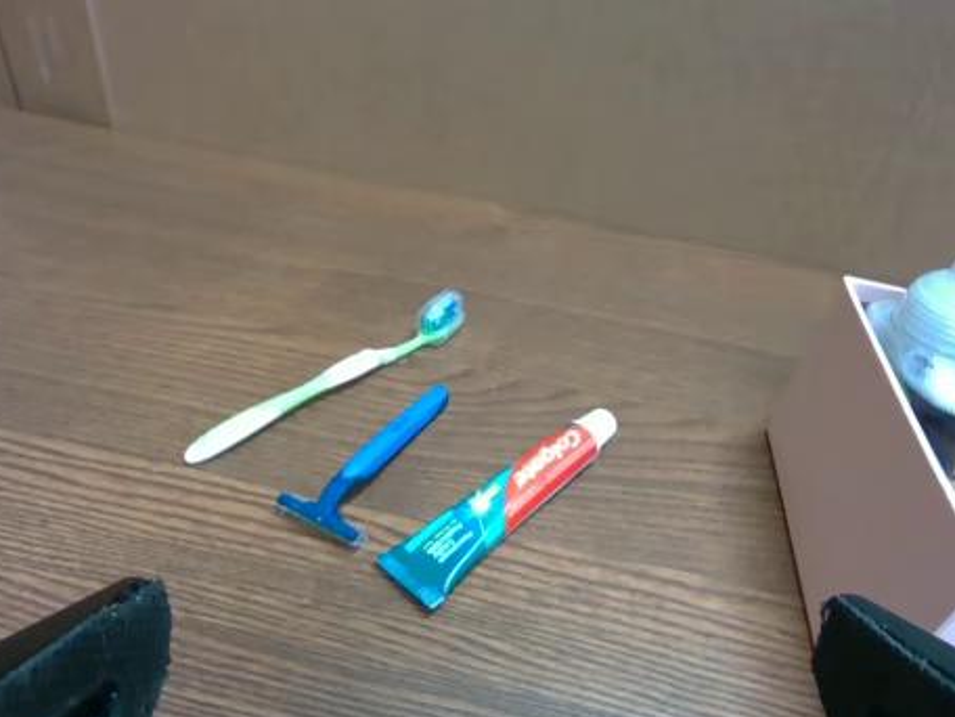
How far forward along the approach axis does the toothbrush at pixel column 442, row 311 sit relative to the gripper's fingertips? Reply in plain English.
Along the tool axis, the toothbrush at pixel column 442, row 311 sits beyond the tool tip by 32.2 cm.
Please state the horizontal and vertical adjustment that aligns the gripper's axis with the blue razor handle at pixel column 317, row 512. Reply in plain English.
The in-plane displacement from the gripper axis to the blue razor handle at pixel column 317, row 512 amounts to 7.4 cm to the left and 10.8 cm down.
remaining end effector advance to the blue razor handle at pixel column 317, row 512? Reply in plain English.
Depth-wise, along the approach, the blue razor handle at pixel column 317, row 512 lies in front of the fingers by 16.7 cm.
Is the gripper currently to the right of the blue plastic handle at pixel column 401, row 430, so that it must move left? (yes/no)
Yes.
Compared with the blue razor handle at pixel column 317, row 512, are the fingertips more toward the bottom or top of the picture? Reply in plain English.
The fingertips are closer to the bottom edge than the blue razor handle at pixel column 317, row 512.
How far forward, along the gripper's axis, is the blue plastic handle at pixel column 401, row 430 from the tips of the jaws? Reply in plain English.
In the gripper's forward direction, the gap from the tips to the blue plastic handle at pixel column 401, row 430 measures 21.8 cm.
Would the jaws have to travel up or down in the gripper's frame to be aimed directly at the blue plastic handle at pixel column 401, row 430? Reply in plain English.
To aim directly at the blue plastic handle at pixel column 401, row 430, the end effector must shift, in its own frame, down.
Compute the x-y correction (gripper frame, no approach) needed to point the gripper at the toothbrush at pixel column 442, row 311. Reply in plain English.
The in-plane displacement from the gripper axis to the toothbrush at pixel column 442, row 311 amounts to 2.9 cm to the left and 7.4 cm down.
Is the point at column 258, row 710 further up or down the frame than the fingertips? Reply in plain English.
The point at column 258, row 710 is further down in the frame.
